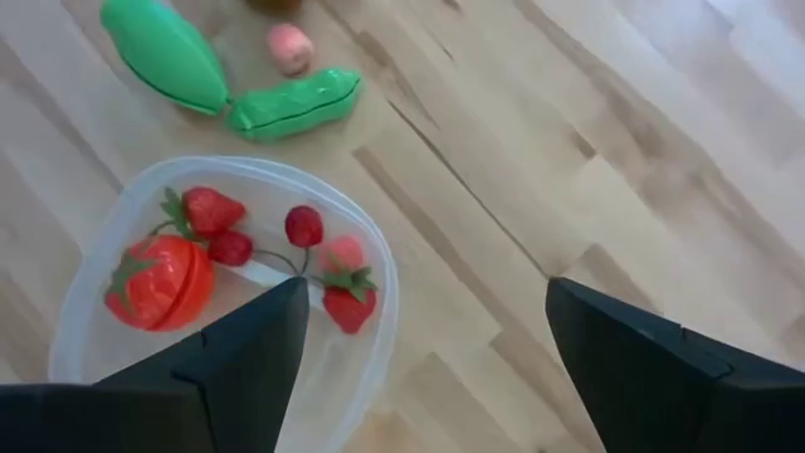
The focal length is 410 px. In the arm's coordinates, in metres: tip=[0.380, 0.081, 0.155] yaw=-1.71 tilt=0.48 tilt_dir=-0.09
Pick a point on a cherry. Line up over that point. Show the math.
Cherry: pixel (302, 227)
Going straight down, the gripper lands at: (423, 284)
Gap right in the picture ≈ -0.076 m
Gap up in the picture ≈ 0.036 m
Picture right, in the arm's axes = (cos(yaw), sin(yaw)) = (cos(-1.71), sin(-1.71)) = (-0.139, -0.990)
Picture up, in the arm's axes = (-sin(yaw), cos(yaw)) = (0.990, -0.139)
Move = gap right · picture right + gap up · picture up = -0.076 · (-0.139, -0.990) + 0.036 · (0.990, -0.139) = (0.046, 0.070) m
Target = tip + move = (0.380, 0.081) + (0.046, 0.070) = (0.426, 0.151) m
Length of the move = √(0.046² + 0.070²) = 0.084 m
Lined up to begin with (within 0.02 m)? 0.084 ≥ 0.02, so no
